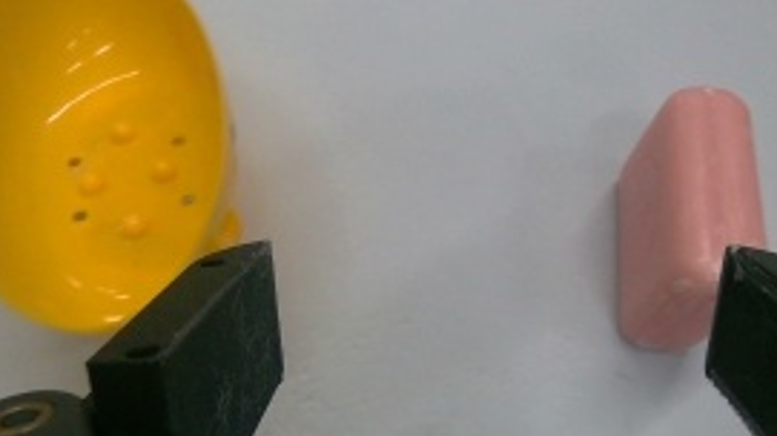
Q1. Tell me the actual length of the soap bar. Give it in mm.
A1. around 84 mm

